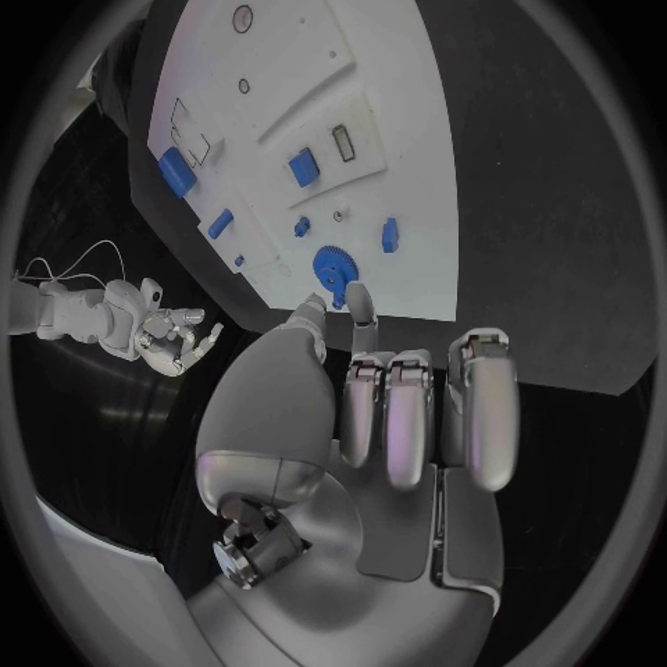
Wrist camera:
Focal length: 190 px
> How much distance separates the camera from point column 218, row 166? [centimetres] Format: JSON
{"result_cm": 17.4}
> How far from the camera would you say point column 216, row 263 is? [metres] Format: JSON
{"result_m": 0.386}
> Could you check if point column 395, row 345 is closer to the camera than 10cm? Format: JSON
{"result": false}
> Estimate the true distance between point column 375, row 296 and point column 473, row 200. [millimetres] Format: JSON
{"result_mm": 157}
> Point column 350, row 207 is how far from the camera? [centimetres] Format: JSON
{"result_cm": 16.8}
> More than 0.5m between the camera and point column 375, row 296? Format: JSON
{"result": false}
